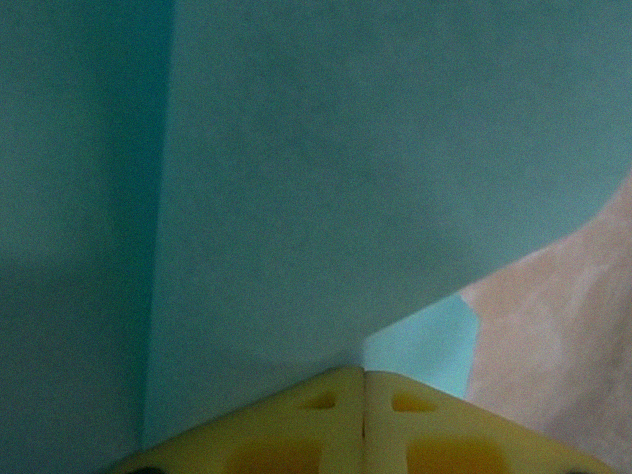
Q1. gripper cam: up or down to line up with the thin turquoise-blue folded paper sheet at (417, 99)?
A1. up

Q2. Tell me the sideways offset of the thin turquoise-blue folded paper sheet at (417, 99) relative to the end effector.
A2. right 7 millimeters

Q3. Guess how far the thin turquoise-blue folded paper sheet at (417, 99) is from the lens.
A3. 79 millimeters

